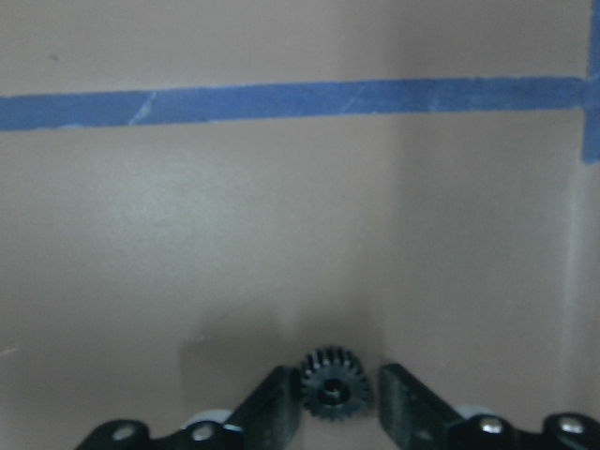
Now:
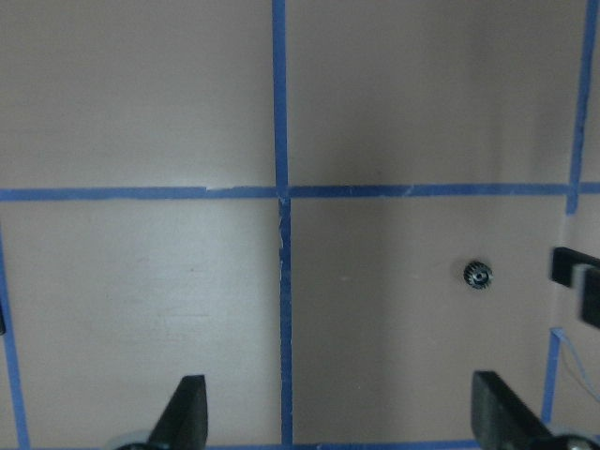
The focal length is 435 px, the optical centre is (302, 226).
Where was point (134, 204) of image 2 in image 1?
out of view
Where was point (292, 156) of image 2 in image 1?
out of view
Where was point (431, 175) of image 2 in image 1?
[209, 67]
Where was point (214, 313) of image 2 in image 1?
out of view
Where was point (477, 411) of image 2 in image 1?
on the gripper
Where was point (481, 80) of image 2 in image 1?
out of view
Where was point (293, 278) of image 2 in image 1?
out of view
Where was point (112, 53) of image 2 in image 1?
out of view
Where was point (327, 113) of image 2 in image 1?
out of view
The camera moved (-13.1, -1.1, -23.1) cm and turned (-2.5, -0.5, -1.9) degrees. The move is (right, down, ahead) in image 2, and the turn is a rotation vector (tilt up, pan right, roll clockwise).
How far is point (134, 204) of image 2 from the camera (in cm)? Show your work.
Match in image 1: out of view, so can't triangulate
Depth by eye ≈ 35.6 cm
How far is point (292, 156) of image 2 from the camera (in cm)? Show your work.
Match in image 1: out of view, so can't triangulate
Depth by eye ≈ 35.1 cm
